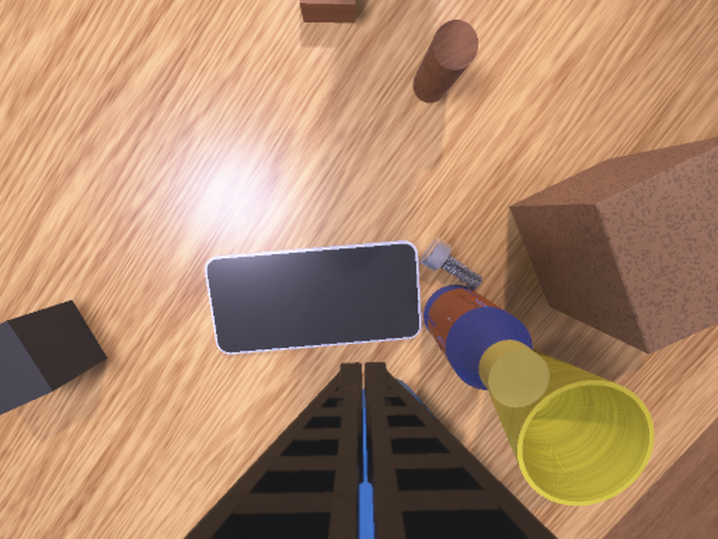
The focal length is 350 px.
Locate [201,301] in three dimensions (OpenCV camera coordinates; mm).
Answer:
(-121, 24, 272)

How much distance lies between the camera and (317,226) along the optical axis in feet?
0.869

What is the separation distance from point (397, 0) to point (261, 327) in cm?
25.0

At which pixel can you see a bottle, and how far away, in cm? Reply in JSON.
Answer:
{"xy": [485, 345], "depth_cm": 18.5}

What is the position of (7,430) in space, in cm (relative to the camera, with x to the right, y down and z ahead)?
(-28.4, 13.0, 28.5)

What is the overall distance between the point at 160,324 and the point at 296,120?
0.613 ft

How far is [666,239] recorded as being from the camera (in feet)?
0.575

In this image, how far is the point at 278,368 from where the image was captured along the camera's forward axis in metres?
0.283

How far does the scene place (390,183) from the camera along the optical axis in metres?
0.261

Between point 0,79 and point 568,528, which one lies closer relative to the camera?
point 0,79

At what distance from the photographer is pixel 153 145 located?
0.829 ft

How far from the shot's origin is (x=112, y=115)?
9.79 inches

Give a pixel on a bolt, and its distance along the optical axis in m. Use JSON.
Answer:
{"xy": [441, 257], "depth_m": 0.248}

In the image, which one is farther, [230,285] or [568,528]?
[568,528]

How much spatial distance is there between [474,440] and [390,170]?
232 mm

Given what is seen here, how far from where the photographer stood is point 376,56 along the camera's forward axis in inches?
9.72

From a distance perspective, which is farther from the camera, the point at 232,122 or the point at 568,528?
the point at 568,528

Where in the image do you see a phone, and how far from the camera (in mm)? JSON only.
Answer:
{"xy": [314, 296], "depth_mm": 265}

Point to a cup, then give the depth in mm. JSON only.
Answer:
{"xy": [579, 437], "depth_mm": 255}

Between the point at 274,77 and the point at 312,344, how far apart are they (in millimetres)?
195

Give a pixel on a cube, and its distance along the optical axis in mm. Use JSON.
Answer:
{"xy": [44, 353], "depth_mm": 231}

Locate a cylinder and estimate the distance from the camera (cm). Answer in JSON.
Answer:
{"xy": [445, 59], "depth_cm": 19.2}

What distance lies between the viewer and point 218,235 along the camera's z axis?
0.867ft
